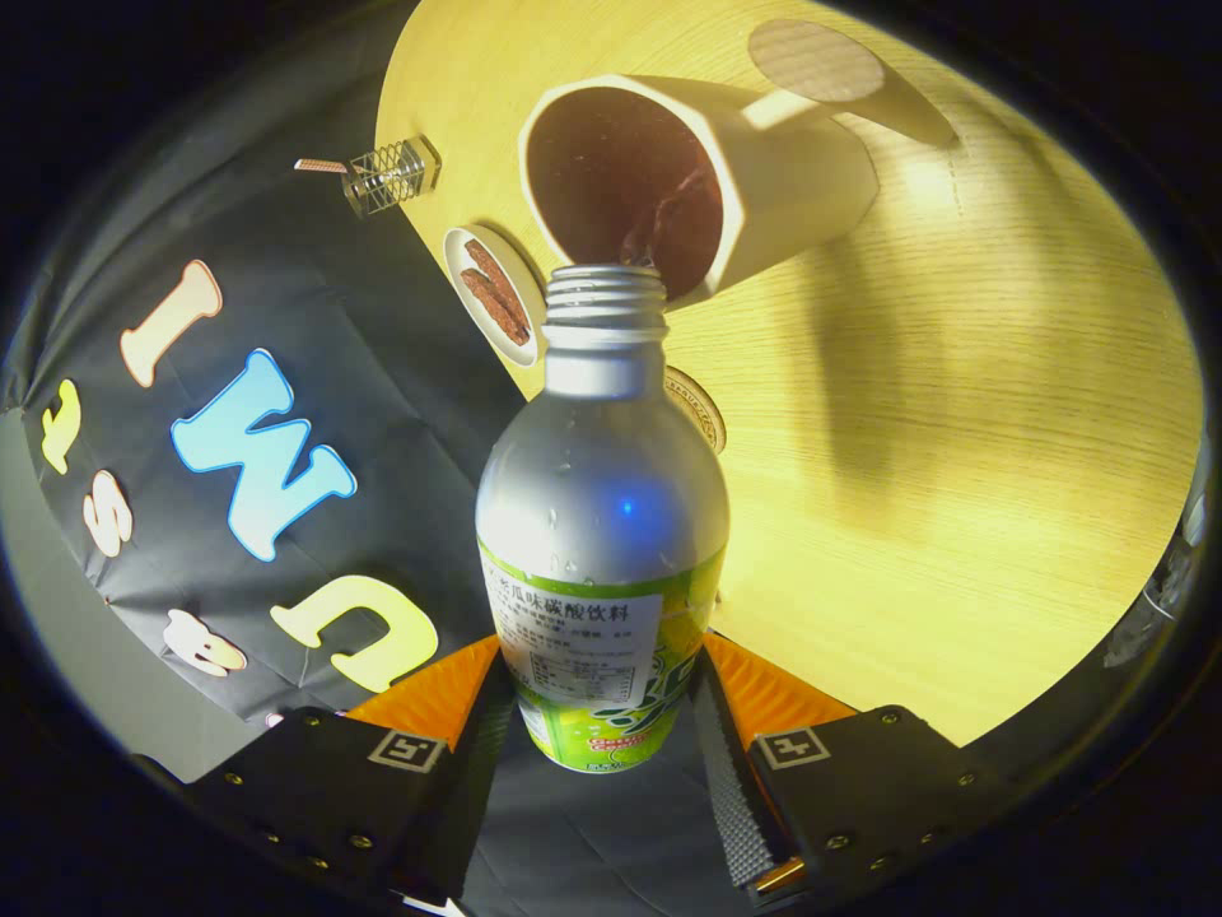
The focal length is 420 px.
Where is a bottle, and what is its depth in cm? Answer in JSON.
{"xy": [605, 485], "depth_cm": 7.8}
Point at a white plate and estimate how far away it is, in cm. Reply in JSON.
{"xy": [463, 233], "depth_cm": 37.7}
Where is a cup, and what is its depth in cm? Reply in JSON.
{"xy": [735, 233], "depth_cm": 7.8}
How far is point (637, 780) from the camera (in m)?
0.71
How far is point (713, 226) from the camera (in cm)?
13.7
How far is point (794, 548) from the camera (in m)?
0.36
